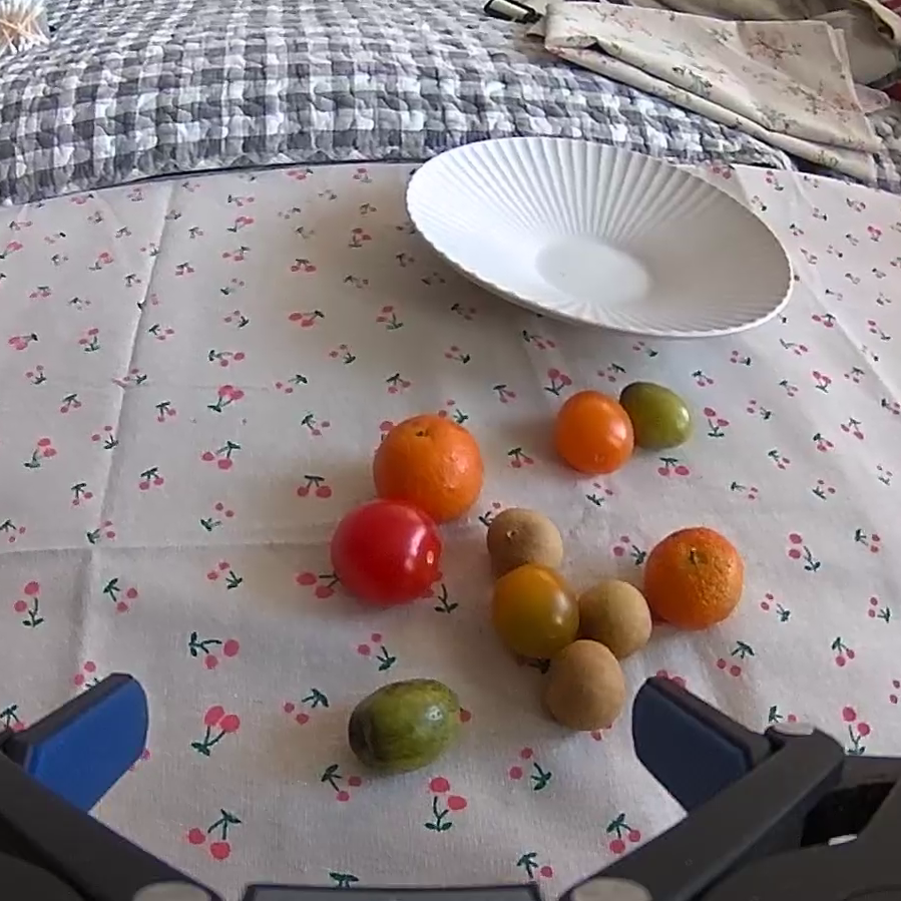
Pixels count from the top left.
Suppose a toy car drives from the empty white plate at pixel column 701, row 203 straight to the photo's right side. Does it have to cross the middle of the photo? Answer: no
Would the empty white plate at pixel column 701, row 203 appear on the left or right if this photo were shown mirrored? Answer: left
